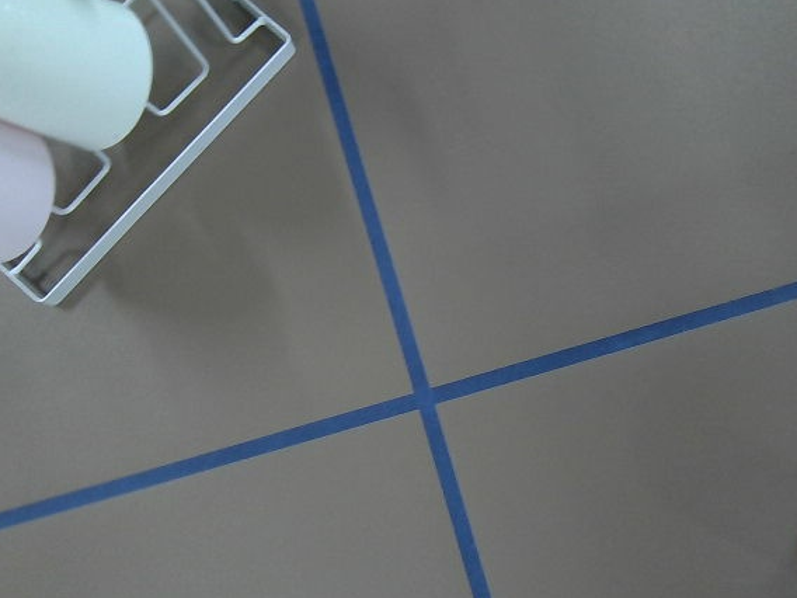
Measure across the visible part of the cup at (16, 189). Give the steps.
True size ≈ 5.3 cm
Edges: (16, 127), (16, 256)
Apparent size = 256 - 127 = 129 px
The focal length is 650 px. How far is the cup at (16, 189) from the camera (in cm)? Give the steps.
Distance = focal length * true size / apparent size = 650 * 5.3 / 129 = 26.7 cm
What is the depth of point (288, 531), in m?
0.37
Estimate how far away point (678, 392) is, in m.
0.37
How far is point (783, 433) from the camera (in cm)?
36.3
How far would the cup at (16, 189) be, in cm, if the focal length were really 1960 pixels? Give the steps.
Distance = focal length * true size / apparent size = 1960 * 5.3 / 129 = 80.5 cm
